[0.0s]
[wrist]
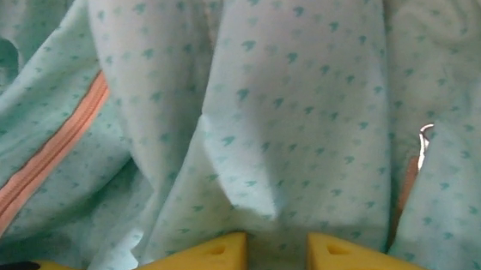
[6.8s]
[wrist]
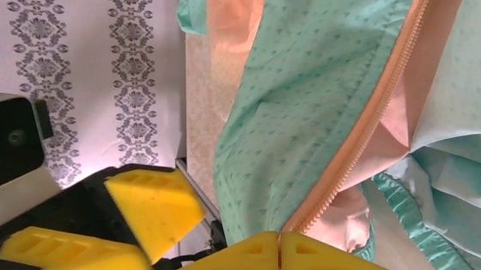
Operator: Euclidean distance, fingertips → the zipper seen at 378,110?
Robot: 0.060m
